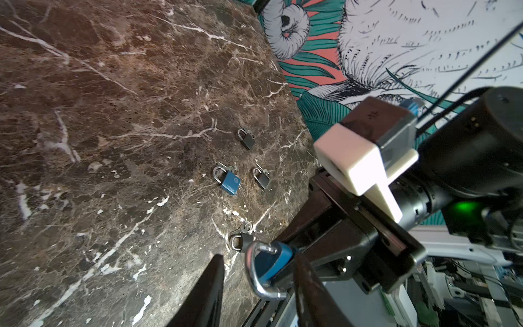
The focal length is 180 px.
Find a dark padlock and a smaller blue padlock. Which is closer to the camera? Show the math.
Dark padlock: at (248, 140), depth ~ 45.1 cm
Smaller blue padlock: at (229, 184), depth ~ 37.7 cm
Depths: 37.7 < 45.1
Closer: smaller blue padlock
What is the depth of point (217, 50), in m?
0.488
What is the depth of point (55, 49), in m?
0.264
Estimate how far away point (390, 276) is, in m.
0.139
